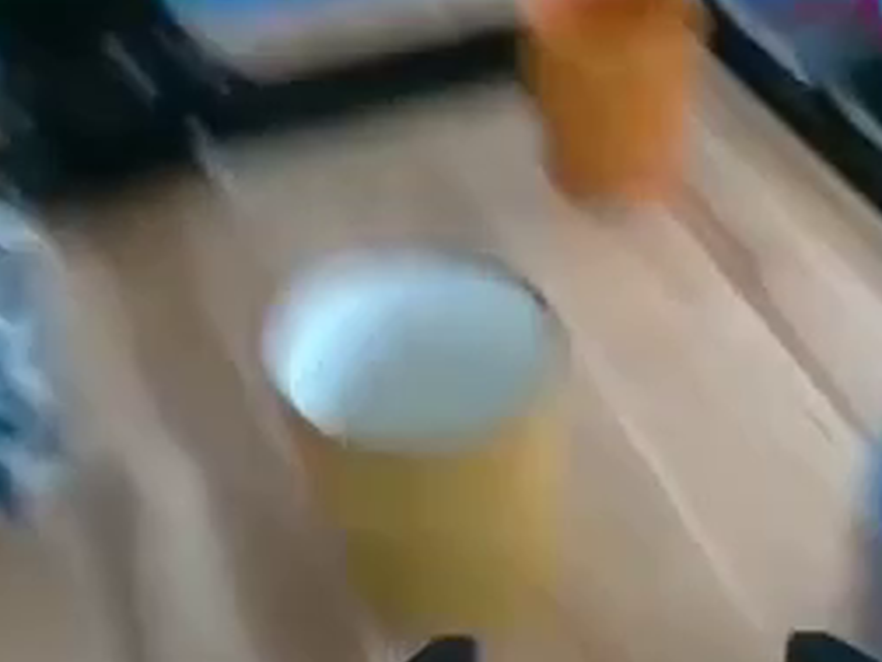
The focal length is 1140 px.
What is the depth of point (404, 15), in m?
0.755
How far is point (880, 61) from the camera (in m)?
0.644
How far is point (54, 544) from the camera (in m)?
0.467
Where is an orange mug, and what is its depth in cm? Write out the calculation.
Position in the image: (610, 50)
Edges: (530, 85), (694, 85)
Size in pixels = 694 - 530 = 164 px
Actual size ~ 8.3 cm
Depth = focal length * actual size / size in pixels = 1140 * 8.3 / 164 = 57.7 cm
